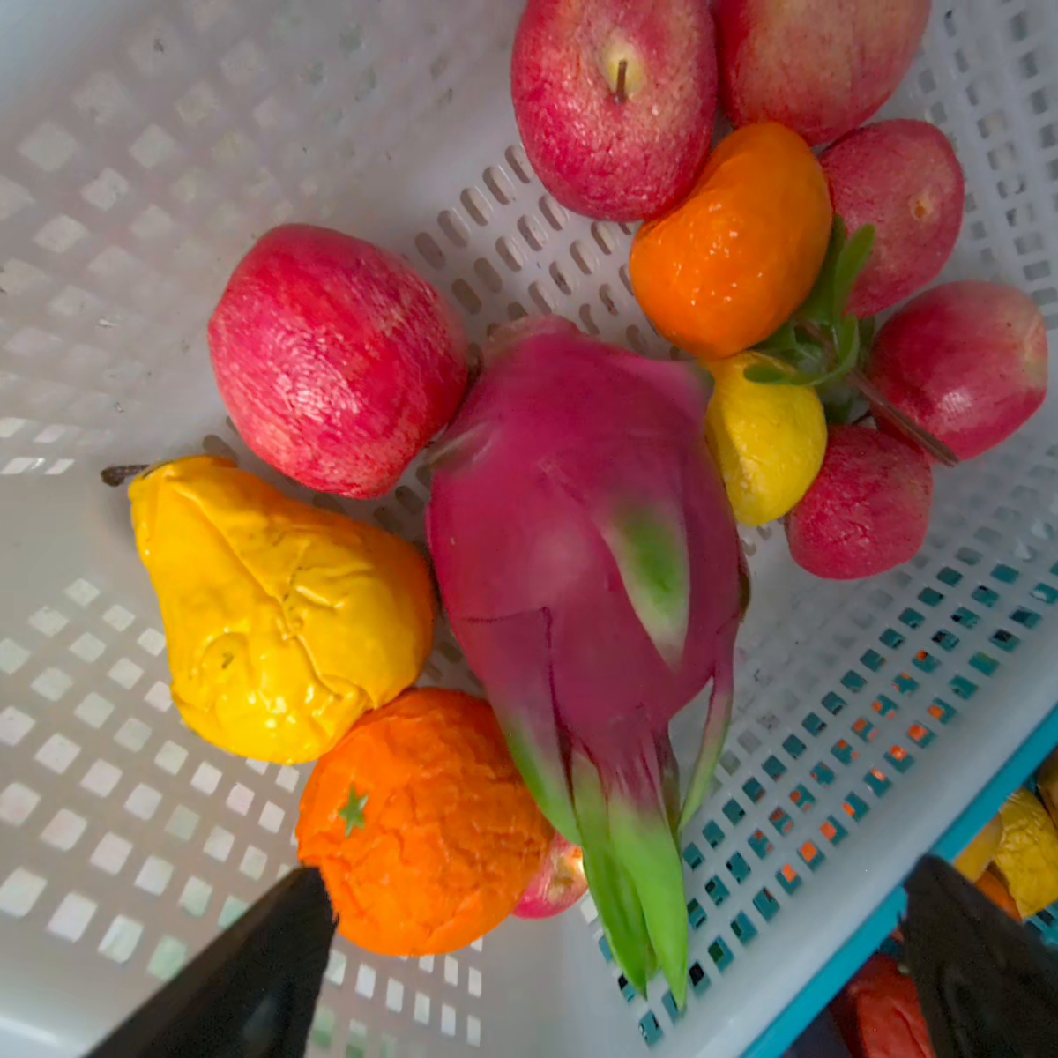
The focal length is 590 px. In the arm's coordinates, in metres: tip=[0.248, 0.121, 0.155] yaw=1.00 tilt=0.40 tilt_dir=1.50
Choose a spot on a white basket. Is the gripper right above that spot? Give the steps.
White basket: at (19, 170)
Spot straight below the gripper: (524, 723)
Offset right in the picture ≈ -0.072 m
Offset up in the picture ≈ 0.101 m
Picture right, in the arm's axes = (cos(yaw), sin(yaw)) = (cos(1.00), sin(1.00)) = (0.540, 0.841)
Picture up, in the arm's axes = (-sin(yaw), cos(yaw)) = (-0.841, 0.540)
Move = offset right * picture right + offset up * picture up = -0.072 * (0.540, 0.841) + 0.101 * (-0.841, 0.540) = (-0.124, -0.006) m
New position = tip + move = (0.248, 0.121) + (-0.124, -0.006) = (0.124, 0.115) m
Length of the move = sqrt((-0.124)^2 + (-0.006)^2) = 0.124 m
Lined up (within 0.02 m)? 0.124 >= 0.02, so no
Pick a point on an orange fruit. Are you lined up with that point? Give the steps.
Orange fruit: at (725, 262)
Spot straight below the gripper: (524, 723)
Offset right in the picture ≈ 0.065 m
Offset up in the picture ≈ 0.101 m
Picture right, in the arm's axes = (cos(yaw), sin(yaw)) = (cos(1.00), sin(1.00)) = (0.540, 0.841)
Picture up, in the arm's axes = (-sin(yaw), cos(yaw)) = (-0.841, 0.540)
Move = offset right * picture right + offset up * picture up = 0.065 * (0.540, 0.841) + 0.101 * (-0.841, 0.540) = (-0.050, 0.109) m
New position = tip + move = (0.248, 0.121) + (-0.050, 0.109) = (0.198, 0.230) m
Length of the move = sqrt((-0.050)^2 + 0.109^2) = 0.120 m
Lined up (within 0.02 m)? 0.120 >= 0.02, so no
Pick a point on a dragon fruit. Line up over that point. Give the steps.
Dragon fruit: at (584, 545)
Spot straight below the gripper: (524, 723)
Offset right in the picture ≈ 0.013 m
Offset up in the picture ≈ 0.041 m
Picture right, in the arm's axes = (cos(yaw), sin(yaw)) = (cos(1.00), sin(1.00)) = (0.540, 0.841)
Picture up, in the arm's axes = (-sin(yaw), cos(yaw)) = (-0.841, 0.540)
Move = offset right * picture right + offset up * picture up = 0.013 * (0.540, 0.841) + 0.041 * (-0.841, 0.540) = (-0.027, 0.033) m
New position = tip + move = (0.248, 0.121) + (-0.027, 0.033) = (0.221, 0.154) m
Length of the move = sqrt((-0.027)^2 + 0.033^2) = 0.043 m
Lined up before the move (within 0.02 m)? 0.043 >= 0.02, so no
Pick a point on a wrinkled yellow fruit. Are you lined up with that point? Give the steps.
Wrinkled yellow fruit: at (295, 597)
Spot straight below the gripper: (524, 723)
Offset right in the picture ≈ -0.048 m
Offset up in the picture ≈ 0.026 m
Picture right, in the arm's axes = (cos(yaw), sin(yaw)) = (cos(1.00), sin(1.00)) = (0.540, 0.841)
Picture up, in the arm's axes = (-sin(yaw), cos(yaw)) = (-0.841, 0.540)
Move = offset right * picture right + offset up * picture up = -0.048 * (0.540, 0.841) + 0.026 * (-0.841, 0.540) = (-0.048, -0.026) m
New position = tip + move = (0.248, 0.121) + (-0.048, -0.026) = (0.200, 0.095) m
Length of the move = sqrt((-0.048)^2 + (-0.026)^2) = 0.055 m
Lined up (within 0.02 m)? 0.055 >= 0.02, so no
